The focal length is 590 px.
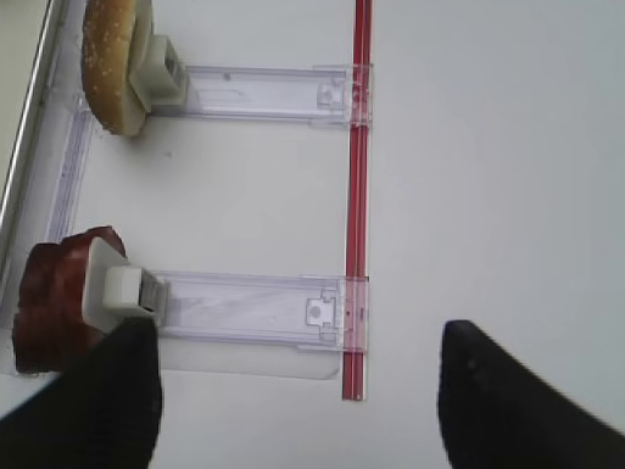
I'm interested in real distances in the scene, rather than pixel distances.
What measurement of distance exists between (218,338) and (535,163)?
0.198 meters

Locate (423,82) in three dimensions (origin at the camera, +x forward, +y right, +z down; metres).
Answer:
(0.351, 0.066, -0.090)

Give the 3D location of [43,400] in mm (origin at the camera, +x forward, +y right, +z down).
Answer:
(87, -39, 24)

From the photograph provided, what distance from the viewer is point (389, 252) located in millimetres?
321

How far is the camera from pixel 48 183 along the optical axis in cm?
33.5

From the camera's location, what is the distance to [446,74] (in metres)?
0.352

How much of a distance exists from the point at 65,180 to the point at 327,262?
156 mm

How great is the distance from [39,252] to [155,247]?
6.4 centimetres

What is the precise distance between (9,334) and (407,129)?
0.241m

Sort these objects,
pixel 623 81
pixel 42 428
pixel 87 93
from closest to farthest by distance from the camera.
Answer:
pixel 42 428
pixel 87 93
pixel 623 81

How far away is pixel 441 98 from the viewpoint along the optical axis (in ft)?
1.139

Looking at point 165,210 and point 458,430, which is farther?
point 165,210

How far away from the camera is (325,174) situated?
33.4cm

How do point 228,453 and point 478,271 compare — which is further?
point 478,271

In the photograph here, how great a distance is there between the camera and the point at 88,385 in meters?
0.090

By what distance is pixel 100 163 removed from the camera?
0.338 metres

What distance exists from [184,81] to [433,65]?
148 millimetres

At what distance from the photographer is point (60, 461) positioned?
76 millimetres

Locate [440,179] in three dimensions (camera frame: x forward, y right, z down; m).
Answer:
(0.333, 0.071, -0.031)

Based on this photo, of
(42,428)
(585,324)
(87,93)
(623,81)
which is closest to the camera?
(42,428)

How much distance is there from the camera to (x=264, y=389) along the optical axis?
0.301 metres

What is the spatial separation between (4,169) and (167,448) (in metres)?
0.181
